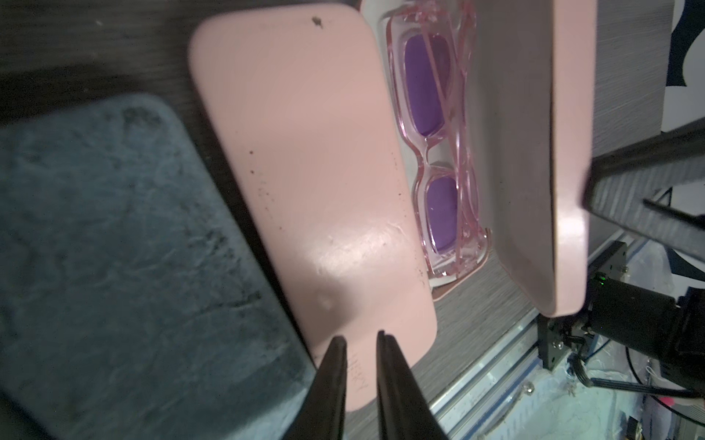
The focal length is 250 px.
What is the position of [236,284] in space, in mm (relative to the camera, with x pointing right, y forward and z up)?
(-39, 78, -21)

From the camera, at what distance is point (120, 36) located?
0.273 ft

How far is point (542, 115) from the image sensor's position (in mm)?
94

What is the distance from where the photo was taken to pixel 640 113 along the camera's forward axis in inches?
12.63

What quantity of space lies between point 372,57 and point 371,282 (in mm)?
84

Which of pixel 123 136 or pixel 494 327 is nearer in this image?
pixel 123 136

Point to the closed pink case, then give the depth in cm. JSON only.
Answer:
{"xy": [304, 171], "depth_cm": 8.7}

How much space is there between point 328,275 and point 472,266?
0.455 feet

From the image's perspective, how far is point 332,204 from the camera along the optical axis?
0.306ft

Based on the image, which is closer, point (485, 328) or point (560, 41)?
point (560, 41)

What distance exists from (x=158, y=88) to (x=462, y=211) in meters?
0.172

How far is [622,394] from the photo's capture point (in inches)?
17.62

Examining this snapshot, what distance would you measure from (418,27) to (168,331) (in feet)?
0.553

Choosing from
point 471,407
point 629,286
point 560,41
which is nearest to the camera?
point 560,41

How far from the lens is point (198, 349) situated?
0.248 feet

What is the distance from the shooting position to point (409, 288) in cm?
11.8

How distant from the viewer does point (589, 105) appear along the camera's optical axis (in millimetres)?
85

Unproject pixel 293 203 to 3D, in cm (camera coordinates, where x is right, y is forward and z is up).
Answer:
(-2.3, 8.6, 0.3)
